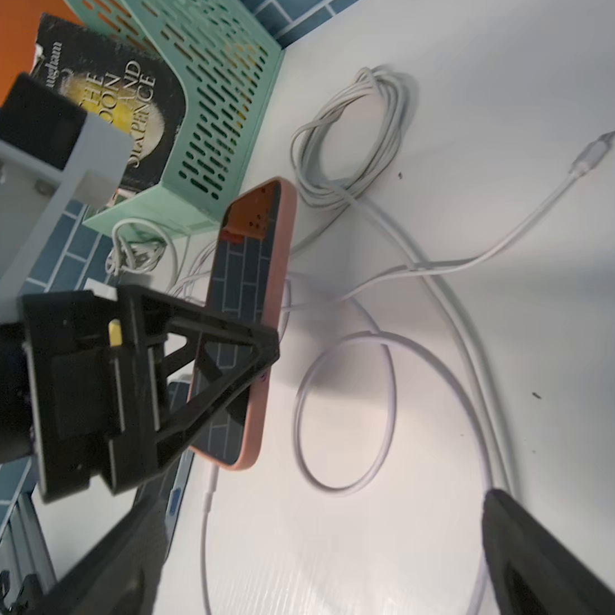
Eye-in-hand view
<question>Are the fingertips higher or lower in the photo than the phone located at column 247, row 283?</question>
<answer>Lower.</answer>
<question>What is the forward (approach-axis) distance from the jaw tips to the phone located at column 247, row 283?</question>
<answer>13.5 cm.</answer>
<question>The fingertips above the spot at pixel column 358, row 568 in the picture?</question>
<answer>Yes.</answer>
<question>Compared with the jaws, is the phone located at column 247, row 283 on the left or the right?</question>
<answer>Left.</answer>
